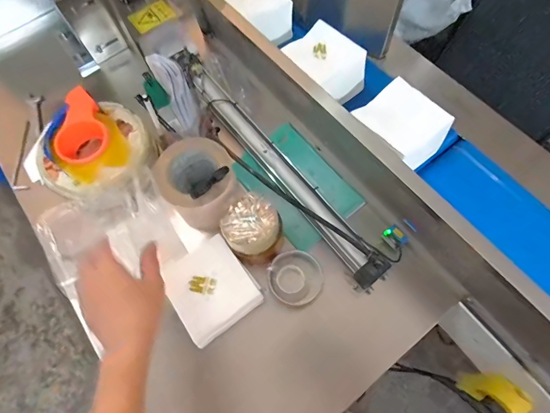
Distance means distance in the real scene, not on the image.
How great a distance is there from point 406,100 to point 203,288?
0.46 m

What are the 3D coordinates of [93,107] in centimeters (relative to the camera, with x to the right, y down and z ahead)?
(-29.8, -16.2, 56.4)

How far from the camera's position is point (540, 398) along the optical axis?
20.18 inches

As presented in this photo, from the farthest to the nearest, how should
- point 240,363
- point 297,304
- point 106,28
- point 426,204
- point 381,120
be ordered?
1. point 240,363
2. point 106,28
3. point 381,120
4. point 297,304
5. point 426,204

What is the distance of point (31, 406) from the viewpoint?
120.0 centimetres

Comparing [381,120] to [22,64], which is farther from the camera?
[22,64]

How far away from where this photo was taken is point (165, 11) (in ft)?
2.29

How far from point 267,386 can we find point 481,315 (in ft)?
1.66

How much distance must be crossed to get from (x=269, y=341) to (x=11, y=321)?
108.6 centimetres

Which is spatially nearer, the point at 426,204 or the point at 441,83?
the point at 426,204

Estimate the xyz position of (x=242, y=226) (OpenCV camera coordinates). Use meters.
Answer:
(-0.046, 0.028, 0.487)

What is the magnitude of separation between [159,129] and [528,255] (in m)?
0.67

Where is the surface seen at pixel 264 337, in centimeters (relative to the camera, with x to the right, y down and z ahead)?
(-2.6, 31.4, 83.6)

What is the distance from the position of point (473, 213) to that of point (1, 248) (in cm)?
171.7

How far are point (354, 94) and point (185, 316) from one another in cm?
50.6

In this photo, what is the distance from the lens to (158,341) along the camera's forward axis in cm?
76.6

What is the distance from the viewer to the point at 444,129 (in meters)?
0.57

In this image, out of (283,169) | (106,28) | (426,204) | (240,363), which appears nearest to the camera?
(426,204)

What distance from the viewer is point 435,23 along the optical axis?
1.30 m

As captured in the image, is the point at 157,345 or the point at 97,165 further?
the point at 157,345

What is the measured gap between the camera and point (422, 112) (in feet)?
1.91

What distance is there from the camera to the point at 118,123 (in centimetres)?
61.2

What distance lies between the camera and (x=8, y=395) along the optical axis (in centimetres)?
118.8
